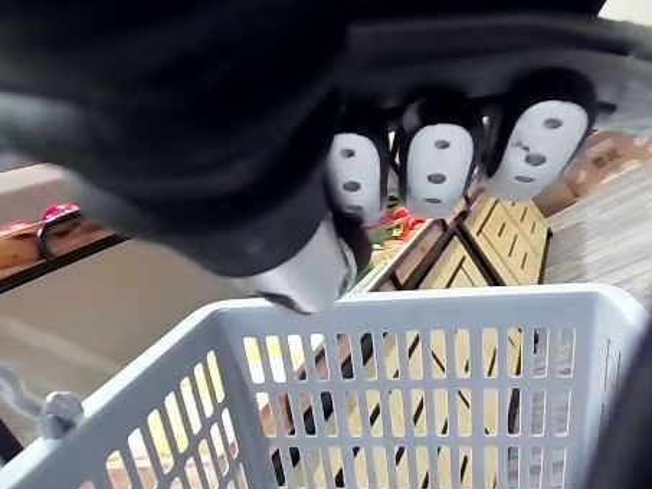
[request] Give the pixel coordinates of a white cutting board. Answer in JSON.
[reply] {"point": null}
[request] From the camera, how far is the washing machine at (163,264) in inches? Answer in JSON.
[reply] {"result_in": null}
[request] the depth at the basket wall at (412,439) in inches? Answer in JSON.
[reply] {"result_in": 12.5}
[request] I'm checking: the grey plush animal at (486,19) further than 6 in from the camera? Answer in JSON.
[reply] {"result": null}
